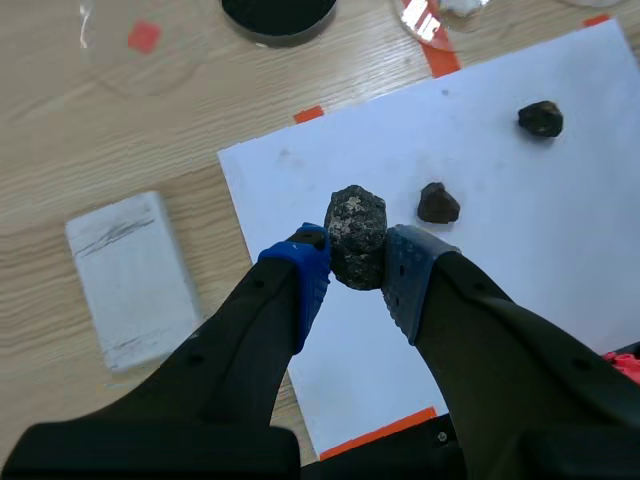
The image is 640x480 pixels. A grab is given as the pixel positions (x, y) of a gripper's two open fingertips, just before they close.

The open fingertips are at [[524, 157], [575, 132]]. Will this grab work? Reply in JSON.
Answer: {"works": false, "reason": "slips"}

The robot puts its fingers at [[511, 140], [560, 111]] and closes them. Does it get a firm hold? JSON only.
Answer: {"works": true}

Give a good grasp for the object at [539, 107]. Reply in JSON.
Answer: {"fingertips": [[531, 84], [538, 165]]}

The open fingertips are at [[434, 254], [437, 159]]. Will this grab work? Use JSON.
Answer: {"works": true}

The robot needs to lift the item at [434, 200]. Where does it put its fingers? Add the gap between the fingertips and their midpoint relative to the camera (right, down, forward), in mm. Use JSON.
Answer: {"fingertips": [[411, 177], [464, 235]], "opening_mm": 50, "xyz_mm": [74, -26, 255]}

